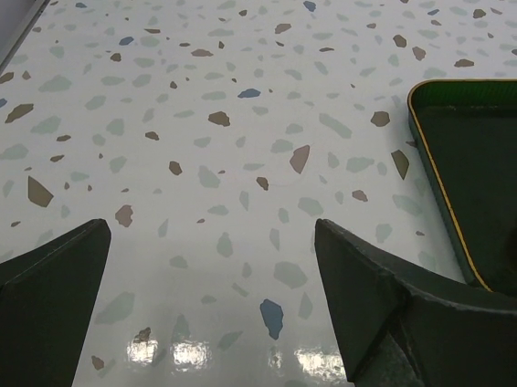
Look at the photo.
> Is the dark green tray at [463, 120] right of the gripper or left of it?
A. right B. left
A
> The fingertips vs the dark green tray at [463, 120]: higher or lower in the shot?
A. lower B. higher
A
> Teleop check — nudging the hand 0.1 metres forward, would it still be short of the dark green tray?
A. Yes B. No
A
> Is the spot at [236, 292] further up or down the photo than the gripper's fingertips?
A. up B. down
B
